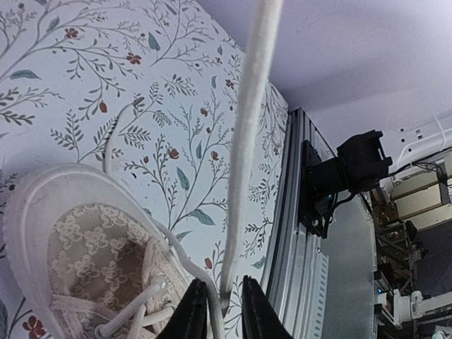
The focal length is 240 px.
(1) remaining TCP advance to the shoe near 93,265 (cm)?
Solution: 1.5
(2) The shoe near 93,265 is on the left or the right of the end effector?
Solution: left
